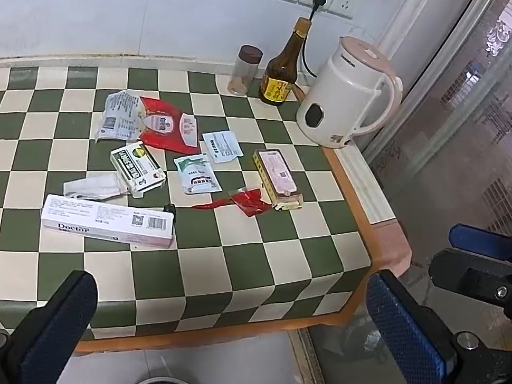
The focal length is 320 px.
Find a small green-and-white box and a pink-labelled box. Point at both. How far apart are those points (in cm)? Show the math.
Small green-and-white box: pixel (138, 169), depth ≈ 56.9 cm
Pink-labelled box: pixel (278, 178), depth ≈ 63.9 cm
Gap across the image ≈ 26.3 cm
Depth gap = 63.9 − 56.9 = 7.0 cm
Distance = √(gap across the image² + depth gap²) = √(26.3² + 7.0²) = 27.2 cm
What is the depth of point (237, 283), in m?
0.49
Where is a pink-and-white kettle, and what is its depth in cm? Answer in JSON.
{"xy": [350, 101], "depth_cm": 66.0}
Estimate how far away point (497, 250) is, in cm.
17.7
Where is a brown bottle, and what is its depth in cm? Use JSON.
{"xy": [281, 72], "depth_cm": 74.2}
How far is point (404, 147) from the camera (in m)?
0.79
